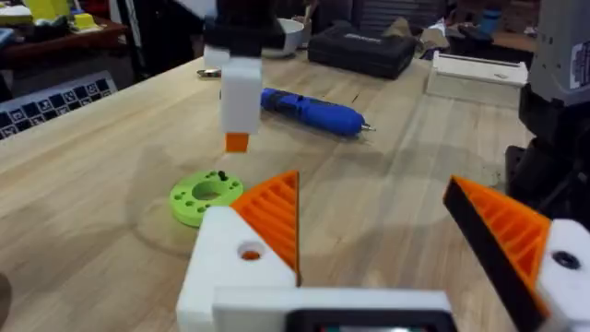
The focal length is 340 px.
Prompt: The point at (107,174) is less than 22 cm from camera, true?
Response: no

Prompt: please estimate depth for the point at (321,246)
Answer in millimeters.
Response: It's about 369 mm away.

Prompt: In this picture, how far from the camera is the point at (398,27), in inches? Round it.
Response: The camera is 48 in from the point at (398,27).

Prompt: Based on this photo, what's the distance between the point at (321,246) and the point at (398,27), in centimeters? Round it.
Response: Roughly 109 cm in a straight line.

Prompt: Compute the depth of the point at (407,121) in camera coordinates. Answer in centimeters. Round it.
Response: Around 61 cm.

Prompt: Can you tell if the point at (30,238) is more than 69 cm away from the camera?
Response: no

